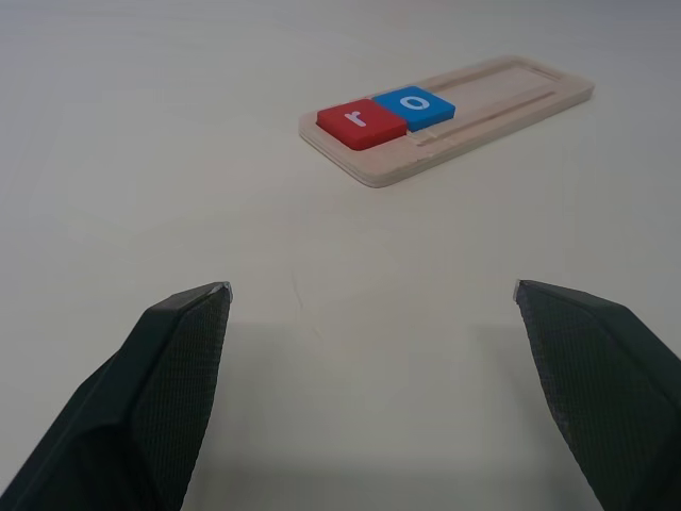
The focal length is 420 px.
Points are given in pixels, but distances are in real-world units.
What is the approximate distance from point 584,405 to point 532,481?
20 millimetres

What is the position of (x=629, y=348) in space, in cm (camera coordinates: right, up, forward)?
(4.7, -1.5, 6.6)

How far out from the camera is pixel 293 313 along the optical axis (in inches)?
4.55

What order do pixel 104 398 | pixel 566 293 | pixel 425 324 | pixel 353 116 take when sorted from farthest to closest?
pixel 353 116
pixel 425 324
pixel 566 293
pixel 104 398

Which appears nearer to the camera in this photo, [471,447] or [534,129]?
[471,447]

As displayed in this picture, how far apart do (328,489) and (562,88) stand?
9.20 inches

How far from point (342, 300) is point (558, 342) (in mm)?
57

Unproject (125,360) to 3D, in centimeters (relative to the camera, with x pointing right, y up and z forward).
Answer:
(-3.4, -1.6, 6.6)

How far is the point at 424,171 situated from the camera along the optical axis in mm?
173

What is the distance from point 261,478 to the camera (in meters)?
0.08

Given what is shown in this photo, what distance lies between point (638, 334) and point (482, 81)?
8.02 inches

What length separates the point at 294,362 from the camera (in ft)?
0.34

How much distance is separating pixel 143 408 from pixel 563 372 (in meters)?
0.08

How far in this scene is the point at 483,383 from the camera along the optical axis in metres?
0.10

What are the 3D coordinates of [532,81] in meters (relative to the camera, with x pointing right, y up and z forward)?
(0.110, 0.100, 0.236)

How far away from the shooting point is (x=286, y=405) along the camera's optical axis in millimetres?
95

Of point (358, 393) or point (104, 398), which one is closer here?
point (104, 398)

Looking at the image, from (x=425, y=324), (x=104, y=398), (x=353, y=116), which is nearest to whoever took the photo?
(x=104, y=398)

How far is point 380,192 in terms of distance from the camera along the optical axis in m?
0.16

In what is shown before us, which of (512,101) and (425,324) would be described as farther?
(512,101)

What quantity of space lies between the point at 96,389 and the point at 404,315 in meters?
0.08

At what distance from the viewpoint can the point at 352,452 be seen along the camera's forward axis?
9.0cm

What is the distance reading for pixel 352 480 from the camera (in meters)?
0.09
